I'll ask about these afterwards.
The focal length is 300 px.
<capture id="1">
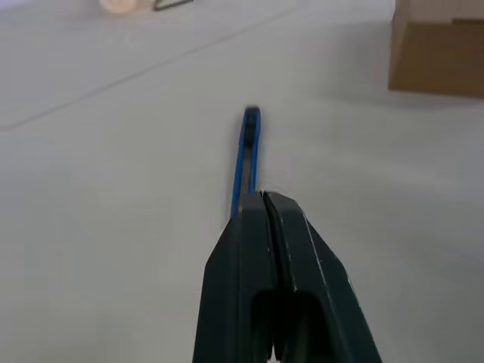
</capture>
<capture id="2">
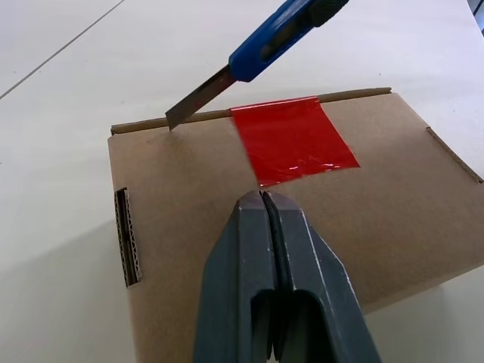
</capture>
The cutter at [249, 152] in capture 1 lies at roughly 22 centimeters from the camera.
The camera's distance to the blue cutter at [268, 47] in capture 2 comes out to 11 centimeters.
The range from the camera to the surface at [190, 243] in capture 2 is 10 centimeters.
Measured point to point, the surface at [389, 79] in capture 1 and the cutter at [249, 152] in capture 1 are 16 centimeters apart.
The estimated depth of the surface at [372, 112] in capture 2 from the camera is 16 centimeters.
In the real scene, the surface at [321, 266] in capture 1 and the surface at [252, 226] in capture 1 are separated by 2 centimeters, point to point.
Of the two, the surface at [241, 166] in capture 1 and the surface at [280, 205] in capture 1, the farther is the surface at [241, 166] in capture 1.
